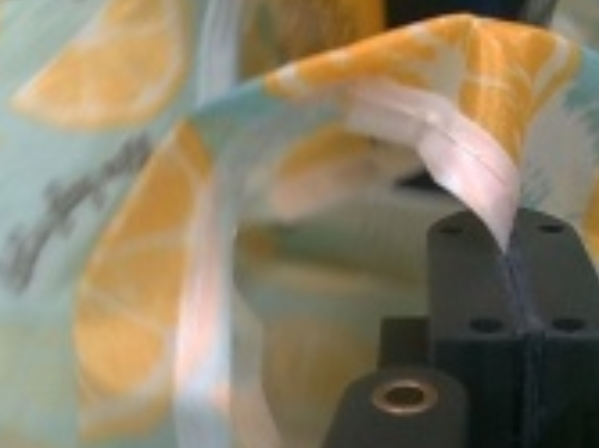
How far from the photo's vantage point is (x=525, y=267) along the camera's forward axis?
95mm

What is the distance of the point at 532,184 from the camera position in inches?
4.84

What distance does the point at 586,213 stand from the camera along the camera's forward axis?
125 mm

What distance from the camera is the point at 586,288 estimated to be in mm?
88

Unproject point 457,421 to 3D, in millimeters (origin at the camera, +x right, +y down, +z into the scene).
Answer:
(14, 18, 69)

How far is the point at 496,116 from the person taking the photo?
0.344ft

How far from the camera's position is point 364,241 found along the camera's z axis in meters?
0.124

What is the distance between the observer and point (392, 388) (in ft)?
0.251

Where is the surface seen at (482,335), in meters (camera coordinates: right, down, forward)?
(0.019, 0.012, 0.080)

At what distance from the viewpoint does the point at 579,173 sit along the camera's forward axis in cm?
12.2

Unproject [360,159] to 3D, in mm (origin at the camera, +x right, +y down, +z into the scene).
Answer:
(9, -9, 117)

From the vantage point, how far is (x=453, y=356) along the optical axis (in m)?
0.080
